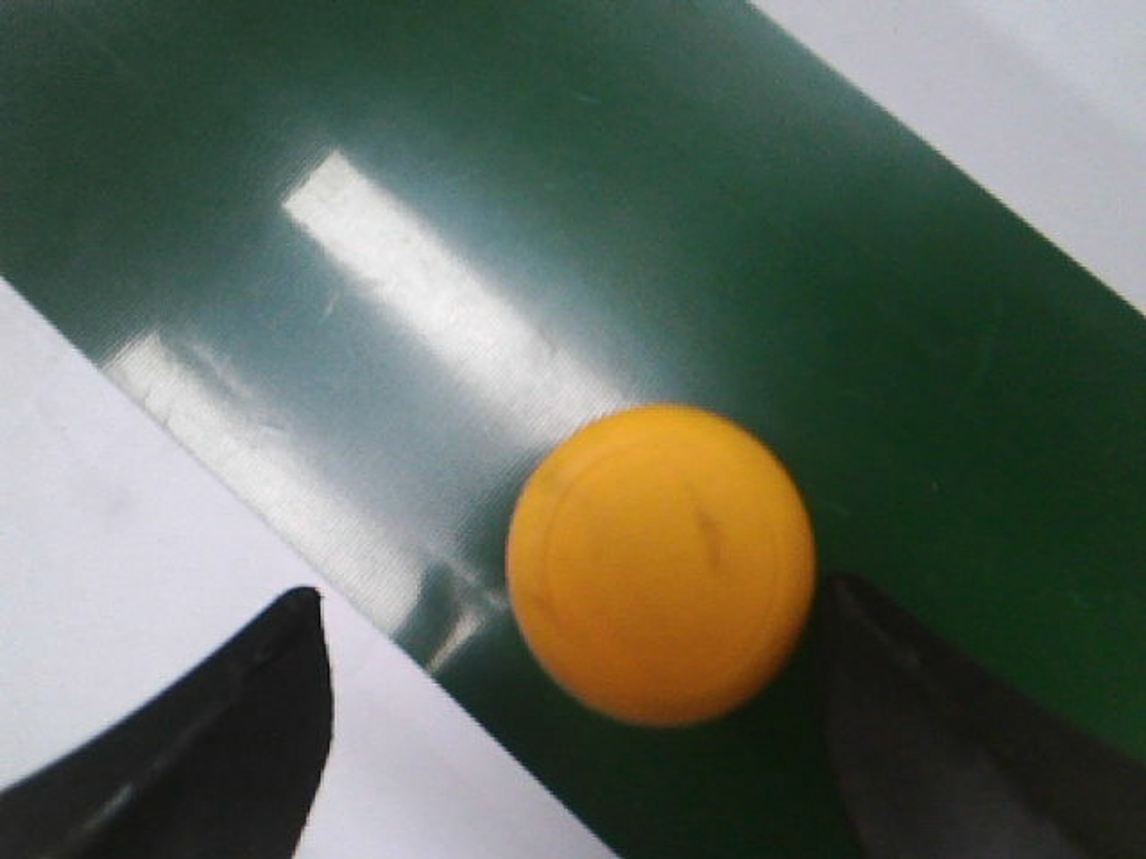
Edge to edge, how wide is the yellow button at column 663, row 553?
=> approx. 4.1 centimetres
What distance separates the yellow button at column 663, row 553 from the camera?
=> approx. 11.3 centimetres
